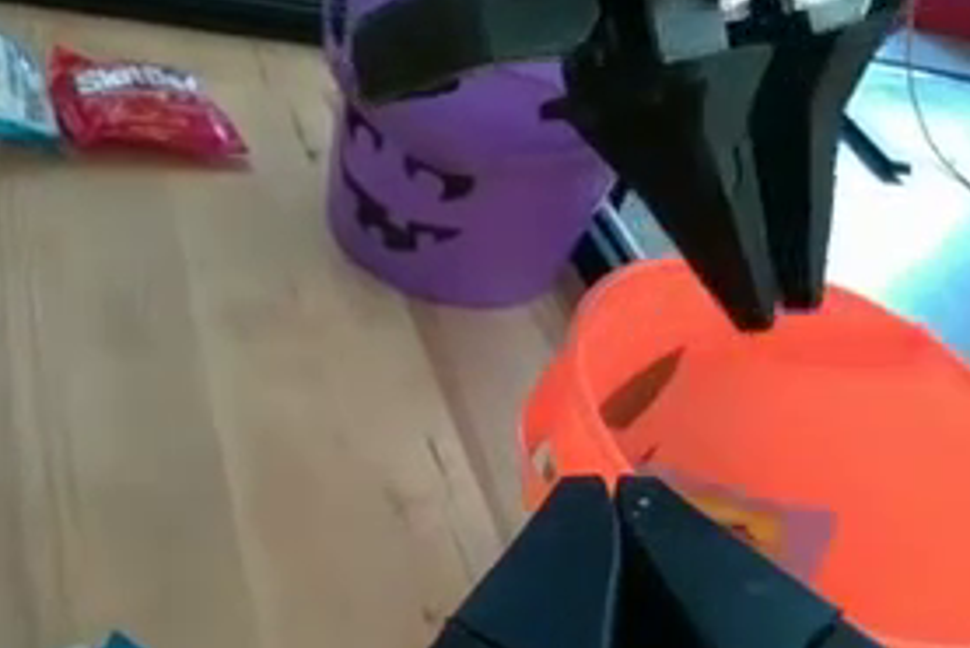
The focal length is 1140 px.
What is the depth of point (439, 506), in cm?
39.2
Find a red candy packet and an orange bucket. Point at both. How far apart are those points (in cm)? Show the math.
Red candy packet: pixel (131, 103), depth ~ 50.2 cm
Orange bucket: pixel (824, 429), depth ~ 36.8 cm
Difference in the image plane ~ 30.0 cm
Depth difference = 50.2 - 36.8 = 13.4 cm
Straight-line distance = sqrt(difference in the image plane**2 + depth difference**2) = sqrt(30.0**2 + 13.4**2) = 32.9 cm
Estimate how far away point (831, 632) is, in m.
0.07
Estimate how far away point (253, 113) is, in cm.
56.1
